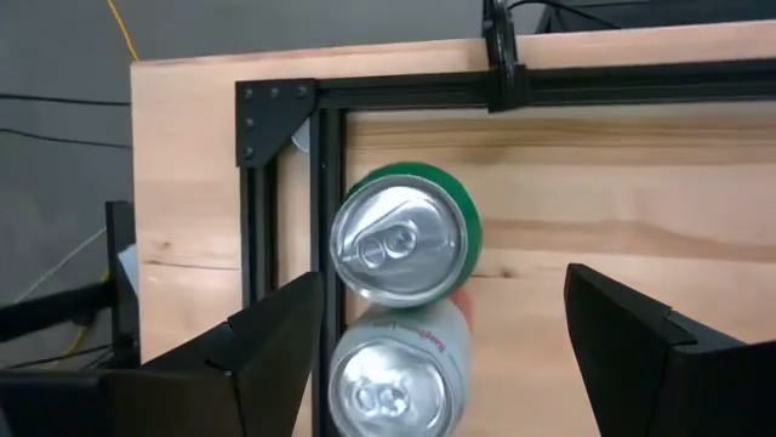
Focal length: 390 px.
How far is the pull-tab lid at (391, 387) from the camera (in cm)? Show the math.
Physical span ≈ 5.1 cm
Edges: (330, 387), (446, 387)
Span in pixels = 446 − 330 = 116 px
Depth = focal length × physical span / span in pixels = 390 × 5.1 / 116 = 17.1 cm
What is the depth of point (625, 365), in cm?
7.9
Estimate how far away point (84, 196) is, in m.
1.420
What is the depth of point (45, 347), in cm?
143.4
